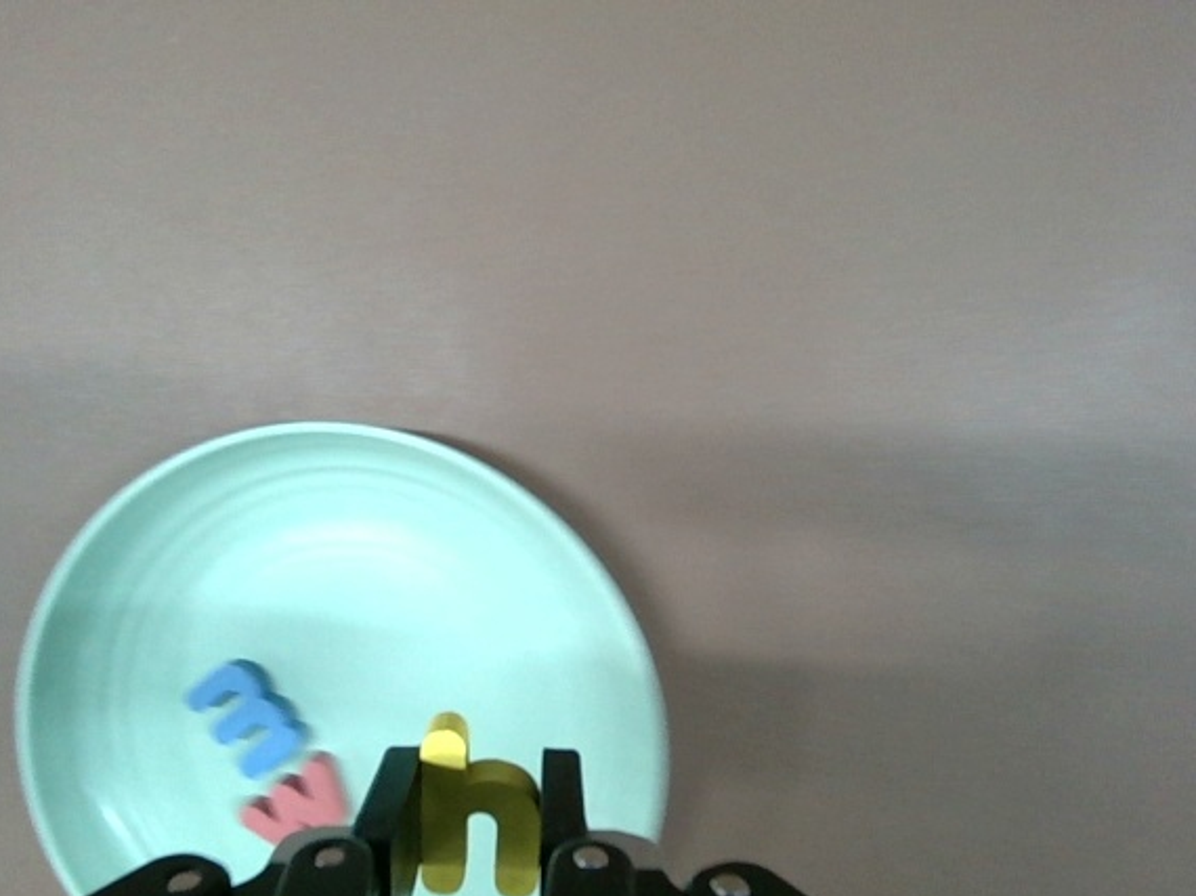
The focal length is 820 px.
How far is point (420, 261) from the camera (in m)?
0.252
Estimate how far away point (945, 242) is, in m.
0.239
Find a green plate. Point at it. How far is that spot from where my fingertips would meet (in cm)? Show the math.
Where the fingertips would meet: at (480, 820), depth ≈ 16.4 cm
Green plate: at (401, 588), depth ≈ 25.9 cm
Ahead = object depth - fingertip depth = 25.9 - 16.4 = 9.5 cm
Right of the fingertips ≈ -3.1 cm
Down from the fingertips ≈ -3.8 cm
Distance = sqrt(ahead^2 + right^2 + down^2) = sqrt(9.5^2 + (-3.1)^2 + (-3.8)^2) = 10.7 cm
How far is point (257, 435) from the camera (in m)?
0.238
